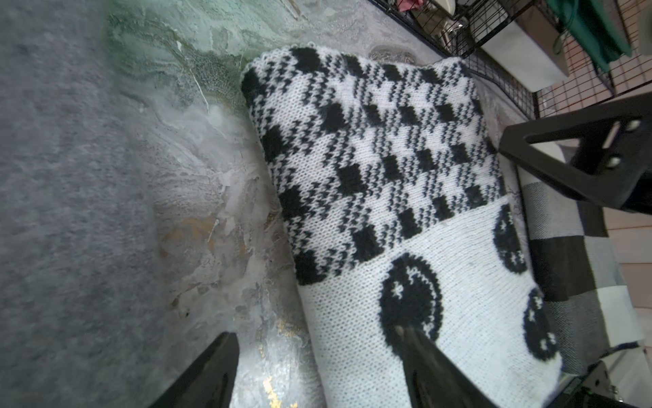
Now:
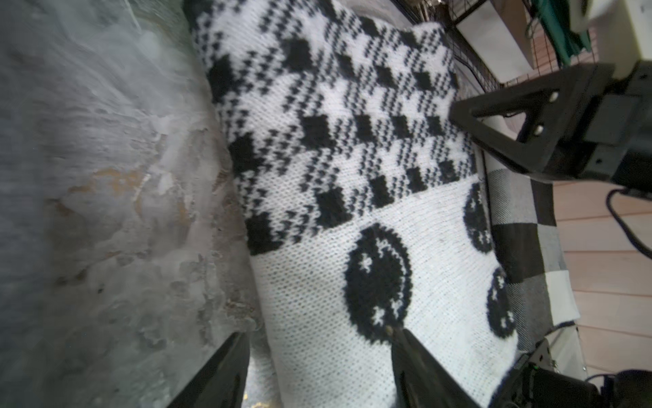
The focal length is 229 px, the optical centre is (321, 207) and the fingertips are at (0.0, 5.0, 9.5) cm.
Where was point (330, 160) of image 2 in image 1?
[363, 202]
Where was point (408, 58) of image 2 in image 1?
[430, 94]
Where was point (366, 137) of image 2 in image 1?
[394, 175]
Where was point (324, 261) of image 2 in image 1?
[361, 290]
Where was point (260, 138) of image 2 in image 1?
[305, 190]
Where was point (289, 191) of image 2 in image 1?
[330, 232]
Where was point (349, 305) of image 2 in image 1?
[384, 328]
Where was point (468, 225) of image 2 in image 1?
[498, 247]
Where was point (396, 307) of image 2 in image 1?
[428, 329]
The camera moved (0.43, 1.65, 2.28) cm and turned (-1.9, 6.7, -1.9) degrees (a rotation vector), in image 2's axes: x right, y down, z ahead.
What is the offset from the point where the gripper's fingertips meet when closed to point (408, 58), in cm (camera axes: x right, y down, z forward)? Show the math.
Match in image 1: (430, 94)
Lens distortion: small
Corrected for the turn = (430, 94) rotated by (1.9, -6.7, 1.9) degrees = (404, 93)
Shift in y = 93 - 58 = 35 px
Pixels from centre = 93 - 207 = -114 px
Depth = (focal length * move down - pixels from centre * move ahead) / shift = (229 * 1.65 - (-114) * 2.28) / 35 = (377.85 - (-259.92)) / 35 = 637.77 / 35 = 18.2 cm
Right of the camera ≈ 7.0 cm
Down from the camera ≈ -11.1 cm
Offset = (right, down, depth) - fingertips = (7.0, -11.1, 18.2) - (0.0, 5.0, 9.5) = (7.0, -16.1, 8.7) cm
Between the fingers? no
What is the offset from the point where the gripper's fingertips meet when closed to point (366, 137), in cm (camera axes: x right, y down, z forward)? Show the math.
Match in image 1: (394, 175)
Lens distortion: small
Corrected for the turn = (394, 175) rotated by (1.9, -6.7, 1.9) degrees = (367, 170)
Shift in y = 170 - 137 = 33 px
Pixels from centre = 170 - 207 = -37 px
Depth = (focal length * move down - pixels from centre * move ahead) / shift = (229 * 1.65 - (-37) * 2.28) / 33 = (377.85 - (-84.36)) / 33 = 462.21 / 33 = 14.0 cm
Right of the camera ≈ 2.8 cm
Down from the camera ≈ -4.0 cm
Offset = (right, down, depth) - fingertips = (2.8, -4.0, 14.0) - (0.0, 5.0, 9.5) = (2.8, -9.0, 4.5) cm
Between the fingers? no
